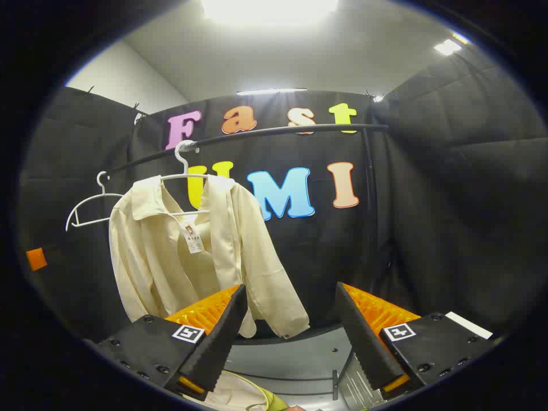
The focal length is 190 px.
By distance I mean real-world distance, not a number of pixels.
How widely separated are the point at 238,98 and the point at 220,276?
1.194 m

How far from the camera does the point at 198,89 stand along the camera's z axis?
186.5 cm

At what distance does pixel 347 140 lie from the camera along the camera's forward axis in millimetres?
1015

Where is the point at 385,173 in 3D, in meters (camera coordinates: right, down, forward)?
(0.675, -0.226, 0.949)

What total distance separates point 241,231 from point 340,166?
791 millimetres

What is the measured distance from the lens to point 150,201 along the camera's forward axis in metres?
0.310

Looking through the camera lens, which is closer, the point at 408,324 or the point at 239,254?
the point at 408,324

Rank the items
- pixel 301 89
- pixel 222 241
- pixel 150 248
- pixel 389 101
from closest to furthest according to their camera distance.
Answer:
pixel 150 248 → pixel 222 241 → pixel 389 101 → pixel 301 89

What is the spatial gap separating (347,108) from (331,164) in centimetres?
54.2

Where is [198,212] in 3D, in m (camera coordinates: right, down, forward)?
(-0.180, 0.017, 0.407)

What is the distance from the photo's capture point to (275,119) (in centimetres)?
101.8

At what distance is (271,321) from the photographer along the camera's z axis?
18.53 inches

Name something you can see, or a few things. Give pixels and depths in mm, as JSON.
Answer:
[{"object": "rail", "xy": [266, 132], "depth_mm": 356}]

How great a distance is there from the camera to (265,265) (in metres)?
0.460

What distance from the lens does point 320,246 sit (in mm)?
1002

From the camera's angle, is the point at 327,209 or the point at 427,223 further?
the point at 327,209

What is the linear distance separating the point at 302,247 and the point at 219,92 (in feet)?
7.957

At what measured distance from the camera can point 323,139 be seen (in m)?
1.010
